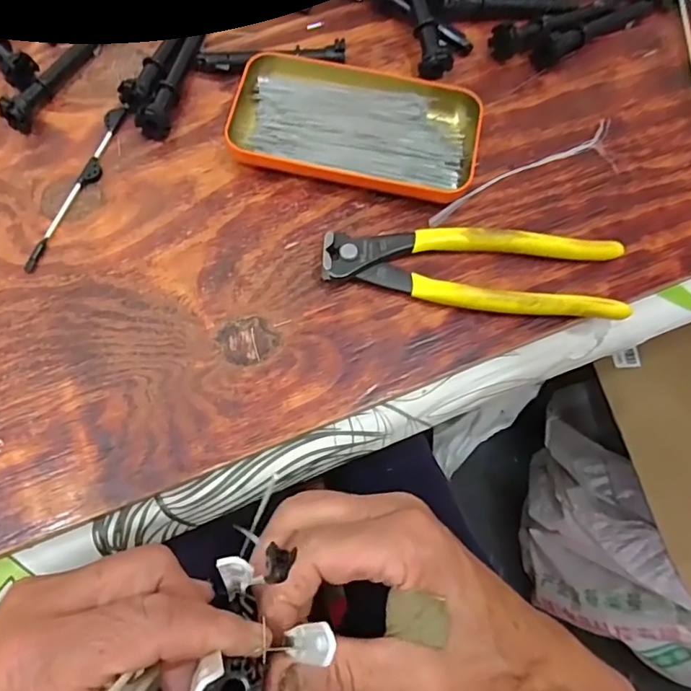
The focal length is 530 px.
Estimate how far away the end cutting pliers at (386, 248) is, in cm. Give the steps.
Edge pixels: (322, 278), (627, 303)
Actual size across the line of sight ≈ 17.0 cm
Size in pixels = √((627 - 322)² + (303 - 278)²) = 306 px
Depth = focal length · actual size / size in pixels = 530 · 17.0 / 306 = 29.4 cm
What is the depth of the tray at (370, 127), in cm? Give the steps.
Edge pixels: (233, 101), (477, 150)
Actual size across the line of sight ≈ 15.2 cm
Size in pixels = √((477 - 233)² + (150 - 101)²) = 249 px
Depth = focal length · actual size / size in pixels = 530 · 15.2 / 249 = 32.4 cm
